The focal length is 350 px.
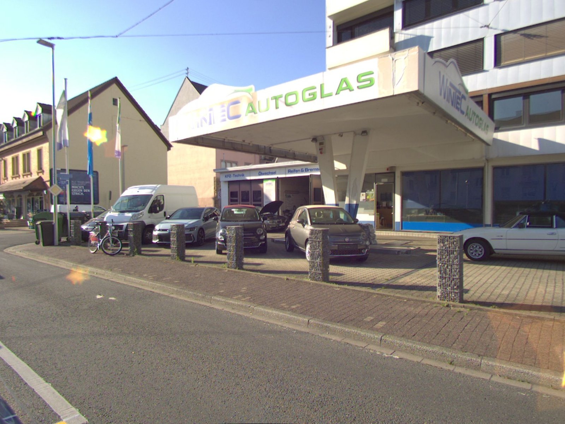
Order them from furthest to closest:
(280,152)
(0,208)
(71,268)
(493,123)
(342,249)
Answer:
(0,208) → (280,152) → (493,123) → (71,268) → (342,249)

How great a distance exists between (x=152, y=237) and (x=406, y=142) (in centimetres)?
1072

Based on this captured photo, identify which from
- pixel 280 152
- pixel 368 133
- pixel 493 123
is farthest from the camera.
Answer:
pixel 280 152

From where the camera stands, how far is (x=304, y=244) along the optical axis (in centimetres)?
1041

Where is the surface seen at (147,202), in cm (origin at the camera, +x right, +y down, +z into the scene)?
(-611, -39, 1552)

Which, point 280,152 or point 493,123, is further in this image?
point 280,152

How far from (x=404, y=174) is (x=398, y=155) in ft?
3.61

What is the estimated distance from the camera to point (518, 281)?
6.86 metres

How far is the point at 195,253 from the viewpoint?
11.2 m

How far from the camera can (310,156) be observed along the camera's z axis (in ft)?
60.1

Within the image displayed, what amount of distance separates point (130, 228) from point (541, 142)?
14.9 m

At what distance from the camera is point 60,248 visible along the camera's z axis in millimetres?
13505

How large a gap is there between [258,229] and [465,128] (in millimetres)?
7854

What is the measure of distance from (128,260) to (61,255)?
10.2 feet

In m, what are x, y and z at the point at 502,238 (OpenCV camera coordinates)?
(5.54, 0.65, 9.27)

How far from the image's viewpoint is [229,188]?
25.5 metres

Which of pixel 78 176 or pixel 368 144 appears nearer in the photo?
pixel 368 144

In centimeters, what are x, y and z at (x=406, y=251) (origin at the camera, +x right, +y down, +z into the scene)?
(375, 117, 1100)

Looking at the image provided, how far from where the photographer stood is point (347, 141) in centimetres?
1432

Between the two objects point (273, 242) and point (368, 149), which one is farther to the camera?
point (273, 242)

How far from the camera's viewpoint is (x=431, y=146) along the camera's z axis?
15730 mm

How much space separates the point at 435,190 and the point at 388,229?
5.03 m

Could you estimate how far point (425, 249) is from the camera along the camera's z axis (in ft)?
39.8
